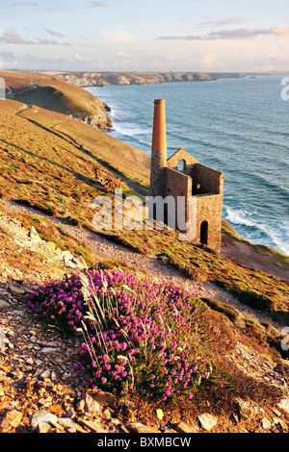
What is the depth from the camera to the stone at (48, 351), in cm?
631.2
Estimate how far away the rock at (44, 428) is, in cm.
468.4
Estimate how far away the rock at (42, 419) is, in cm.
486.7
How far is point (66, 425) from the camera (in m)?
4.906
